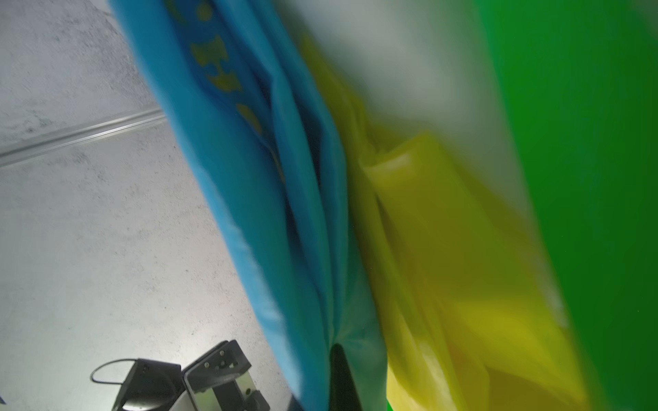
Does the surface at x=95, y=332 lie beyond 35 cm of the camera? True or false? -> True
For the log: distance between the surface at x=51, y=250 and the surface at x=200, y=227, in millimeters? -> I get 346 mm.
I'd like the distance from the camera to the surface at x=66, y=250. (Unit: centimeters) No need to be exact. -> The surface at x=66, y=250 sits about 59 cm away.
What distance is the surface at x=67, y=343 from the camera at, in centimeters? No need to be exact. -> It's 60 cm away.
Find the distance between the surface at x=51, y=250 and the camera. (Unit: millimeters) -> About 577 mm.
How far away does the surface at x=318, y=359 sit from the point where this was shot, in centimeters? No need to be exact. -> Roughly 7 cm from the viewpoint.
